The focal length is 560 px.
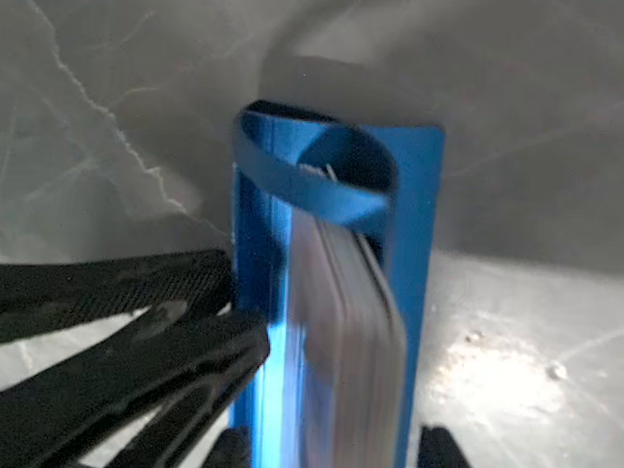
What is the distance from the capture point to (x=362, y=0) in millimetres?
112

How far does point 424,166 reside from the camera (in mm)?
118

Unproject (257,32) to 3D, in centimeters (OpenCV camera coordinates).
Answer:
(-1.2, -4.4, 12.3)

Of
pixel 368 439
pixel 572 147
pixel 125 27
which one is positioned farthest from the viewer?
pixel 125 27

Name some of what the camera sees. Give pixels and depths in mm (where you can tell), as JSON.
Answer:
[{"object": "credit cards", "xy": [349, 347]}, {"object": "small blue stand", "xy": [421, 192], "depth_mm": 121}]

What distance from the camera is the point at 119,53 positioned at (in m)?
0.14

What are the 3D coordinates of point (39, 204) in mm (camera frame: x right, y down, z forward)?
(-79, -9, 165)

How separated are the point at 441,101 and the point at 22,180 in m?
0.12

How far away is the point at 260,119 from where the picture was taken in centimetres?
12.1

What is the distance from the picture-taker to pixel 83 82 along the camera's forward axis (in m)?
0.14

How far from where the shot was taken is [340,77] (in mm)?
120

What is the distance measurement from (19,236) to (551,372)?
0.15 metres

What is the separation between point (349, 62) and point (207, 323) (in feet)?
0.20

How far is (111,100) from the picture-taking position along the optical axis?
0.472 feet

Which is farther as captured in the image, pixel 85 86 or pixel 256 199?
pixel 85 86

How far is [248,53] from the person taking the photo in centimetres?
12.6

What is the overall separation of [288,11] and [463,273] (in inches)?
2.67

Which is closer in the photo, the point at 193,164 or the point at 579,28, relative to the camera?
the point at 579,28
